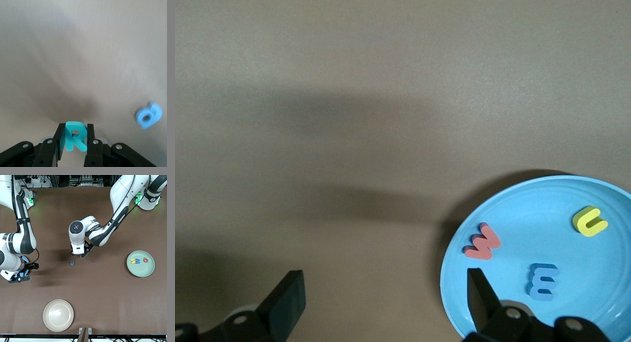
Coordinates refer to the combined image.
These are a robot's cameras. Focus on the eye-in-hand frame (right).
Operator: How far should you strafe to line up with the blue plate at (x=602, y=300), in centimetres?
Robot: Right: 20.6 cm
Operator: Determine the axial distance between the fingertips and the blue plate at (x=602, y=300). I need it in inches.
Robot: Approximately 3.7 in
